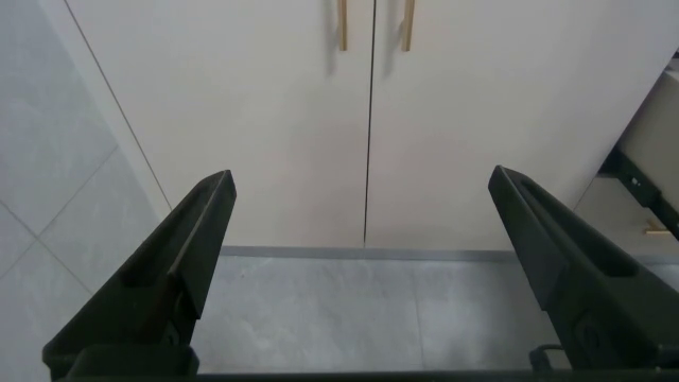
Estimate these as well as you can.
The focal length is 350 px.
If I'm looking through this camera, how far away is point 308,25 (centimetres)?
42.3 cm

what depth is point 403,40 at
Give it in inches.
16.4 in

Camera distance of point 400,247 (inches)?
28.8 in

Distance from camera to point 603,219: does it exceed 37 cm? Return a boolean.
true

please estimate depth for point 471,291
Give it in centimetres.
75.6 cm

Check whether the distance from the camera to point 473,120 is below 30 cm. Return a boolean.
false

